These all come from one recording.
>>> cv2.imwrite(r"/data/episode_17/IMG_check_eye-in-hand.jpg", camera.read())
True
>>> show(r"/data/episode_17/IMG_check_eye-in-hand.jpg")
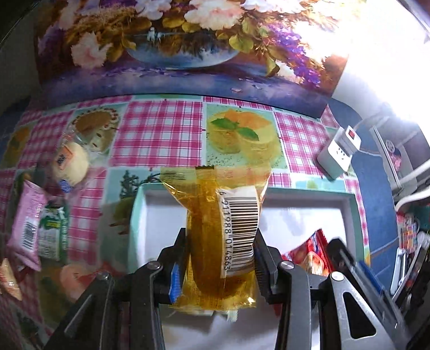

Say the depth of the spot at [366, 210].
About 230 millimeters
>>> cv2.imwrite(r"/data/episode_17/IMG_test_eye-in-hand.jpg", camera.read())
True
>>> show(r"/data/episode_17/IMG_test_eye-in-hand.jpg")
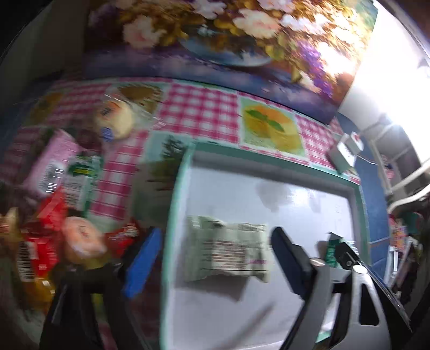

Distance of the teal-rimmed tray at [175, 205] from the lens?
About 142 millimeters
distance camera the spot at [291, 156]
About 236 millimeters
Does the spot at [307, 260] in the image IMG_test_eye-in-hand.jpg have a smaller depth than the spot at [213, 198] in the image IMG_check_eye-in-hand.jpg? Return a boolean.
True
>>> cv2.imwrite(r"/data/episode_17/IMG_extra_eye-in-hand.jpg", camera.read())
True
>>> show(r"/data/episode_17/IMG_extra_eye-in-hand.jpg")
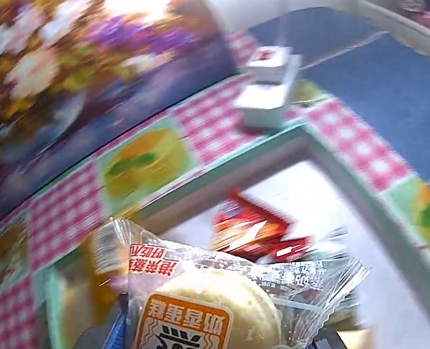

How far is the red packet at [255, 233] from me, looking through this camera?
About 193 millimeters
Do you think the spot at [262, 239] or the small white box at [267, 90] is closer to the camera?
The spot at [262, 239]
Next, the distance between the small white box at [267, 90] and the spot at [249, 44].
About 175 millimeters
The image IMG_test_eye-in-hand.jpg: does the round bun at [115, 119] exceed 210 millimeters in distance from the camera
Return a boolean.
False
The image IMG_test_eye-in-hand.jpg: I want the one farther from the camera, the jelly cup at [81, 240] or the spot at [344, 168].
The spot at [344, 168]
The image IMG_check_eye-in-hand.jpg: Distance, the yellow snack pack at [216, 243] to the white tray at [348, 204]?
About 241 millimeters
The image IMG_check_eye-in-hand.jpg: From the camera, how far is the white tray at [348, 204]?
About 209 millimeters
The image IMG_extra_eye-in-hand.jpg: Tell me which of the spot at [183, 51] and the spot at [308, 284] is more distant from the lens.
The spot at [183, 51]
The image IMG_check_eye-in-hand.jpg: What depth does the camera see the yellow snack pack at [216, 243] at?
About 85 millimeters
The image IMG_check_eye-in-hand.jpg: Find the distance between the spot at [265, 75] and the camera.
About 243 millimeters
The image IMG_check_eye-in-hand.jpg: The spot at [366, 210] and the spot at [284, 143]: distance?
About 212 millimeters
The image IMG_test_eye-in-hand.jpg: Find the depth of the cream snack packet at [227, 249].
About 141 millimeters
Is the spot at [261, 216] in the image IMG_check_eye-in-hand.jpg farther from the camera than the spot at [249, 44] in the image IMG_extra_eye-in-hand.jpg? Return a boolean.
False
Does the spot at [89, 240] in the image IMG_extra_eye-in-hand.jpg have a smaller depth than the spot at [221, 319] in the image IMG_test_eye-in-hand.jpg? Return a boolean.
False
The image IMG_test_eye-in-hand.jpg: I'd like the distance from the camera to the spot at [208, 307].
About 131 millimeters
